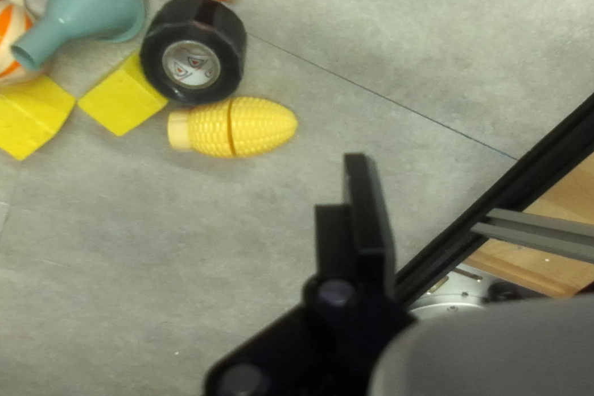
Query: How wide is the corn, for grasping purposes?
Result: approx. 0.035 m
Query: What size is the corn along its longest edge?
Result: approx. 0.079 m
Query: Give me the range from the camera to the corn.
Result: approx. 0.362 m
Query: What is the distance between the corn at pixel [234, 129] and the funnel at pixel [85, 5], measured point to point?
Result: approx. 0.104 m
